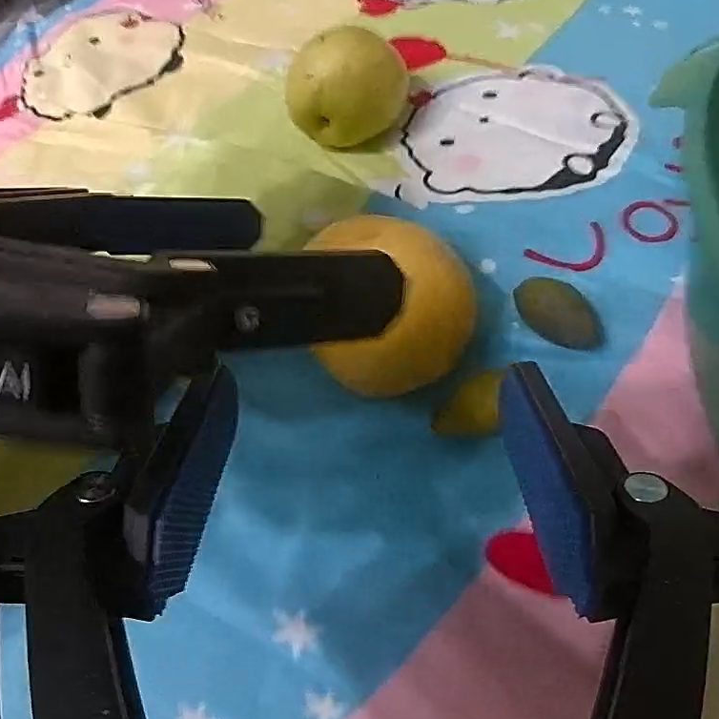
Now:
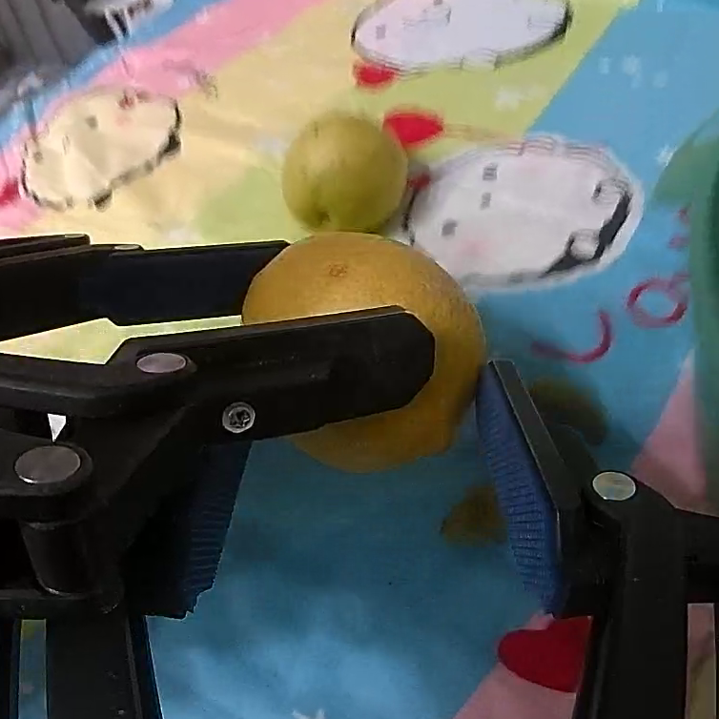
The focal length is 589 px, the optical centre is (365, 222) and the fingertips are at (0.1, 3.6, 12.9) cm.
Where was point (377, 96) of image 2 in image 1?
[380, 23]
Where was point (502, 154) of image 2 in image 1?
[501, 80]
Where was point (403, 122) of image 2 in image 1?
[406, 45]
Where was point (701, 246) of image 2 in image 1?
[694, 175]
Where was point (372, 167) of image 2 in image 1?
[375, 75]
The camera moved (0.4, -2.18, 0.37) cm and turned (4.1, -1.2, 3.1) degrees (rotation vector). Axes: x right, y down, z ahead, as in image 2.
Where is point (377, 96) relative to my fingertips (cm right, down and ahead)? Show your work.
In image 1: (380, 23)
Lens distortion: too large to triangulate
Depth ≈ 36.2 cm
Right of the camera ≈ 0.7 cm
Down from the camera ≈ -7.9 cm
From the fingertips = (right, down, depth) - fingertips = (0.7, -7.9, 36.2) - (0.1, 3.6, 12.9) = (0.6, -11.5, 23.3) cm
Would the fingertips close on that exact spot? no
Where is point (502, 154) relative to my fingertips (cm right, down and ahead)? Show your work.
In image 1: (501, 80)
Lens distortion: too large to triangulate
Depth ≈ 29.4 cm
Right of the camera ≈ 7.0 cm
Down from the camera ≈ -3.5 cm
From the fingertips = (right, down, depth) - fingertips = (7.0, -3.5, 29.4) - (0.1, 3.6, 12.9) = (6.9, -7.1, 16.5) cm
Would the fingertips close on that exact spot? no
